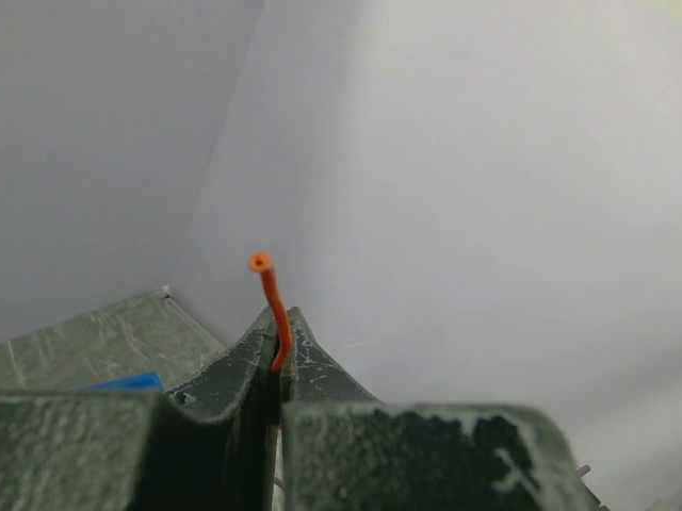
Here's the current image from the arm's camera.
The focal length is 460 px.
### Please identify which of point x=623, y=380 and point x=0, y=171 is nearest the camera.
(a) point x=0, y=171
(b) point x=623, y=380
a

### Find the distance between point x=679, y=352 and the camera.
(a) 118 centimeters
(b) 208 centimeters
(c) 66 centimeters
c

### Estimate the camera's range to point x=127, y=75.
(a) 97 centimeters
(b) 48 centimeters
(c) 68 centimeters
c

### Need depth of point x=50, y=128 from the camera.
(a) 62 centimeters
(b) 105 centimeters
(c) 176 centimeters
a

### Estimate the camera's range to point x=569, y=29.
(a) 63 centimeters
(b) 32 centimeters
a

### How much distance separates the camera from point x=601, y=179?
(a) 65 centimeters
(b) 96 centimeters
a

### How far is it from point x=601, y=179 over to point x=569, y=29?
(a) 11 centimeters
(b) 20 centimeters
b

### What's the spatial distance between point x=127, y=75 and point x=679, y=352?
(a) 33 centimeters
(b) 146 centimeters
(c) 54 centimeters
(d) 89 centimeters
d

